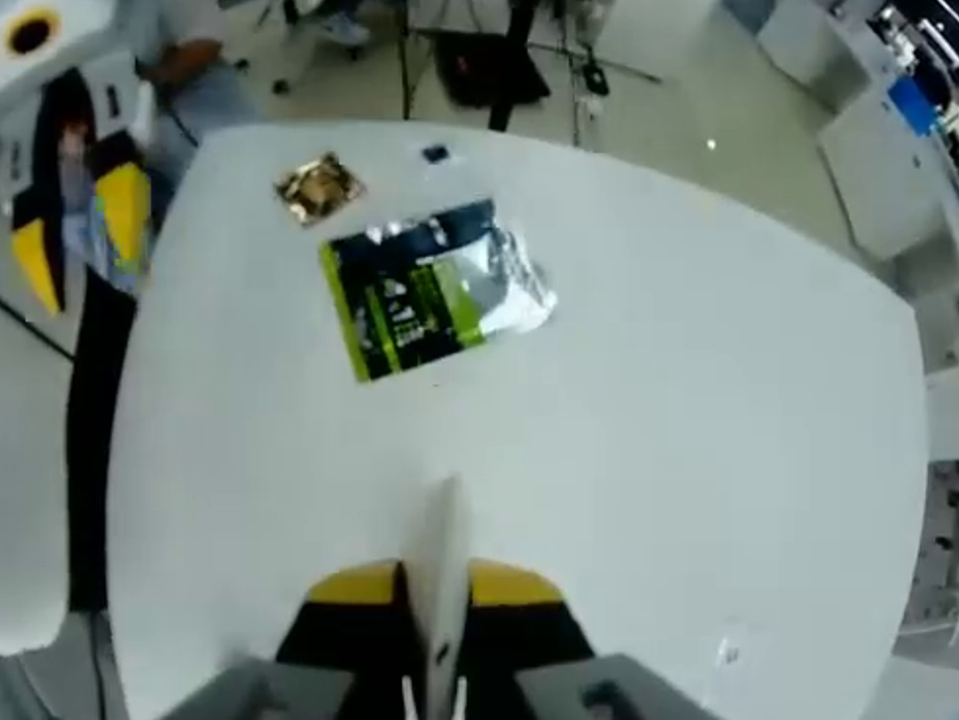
### If a slot were just wide enough for the small gold wrapper at pixel (318, 189) to pass through, could the green-and-black foil packet at pixel (428, 289) pass through it too?
(1) no
(2) yes
(1) no

### If you resized a life-size image of the green-and-black foil packet at pixel (428, 289) to match the actual dimensions of the small gold wrapper at pixel (318, 189), would you be enlarging it?
(1) no
(2) yes
(1) no

### For someone standing behind the camera and looking the same way, is the small gold wrapper at pixel (318, 189) to their right or left?
(1) left
(2) right
(1) left

### For a grab at the centre of this view, which way would the grab be too far relative to the small gold wrapper at pixel (318, 189), right or left?
(1) right
(2) left
(1) right

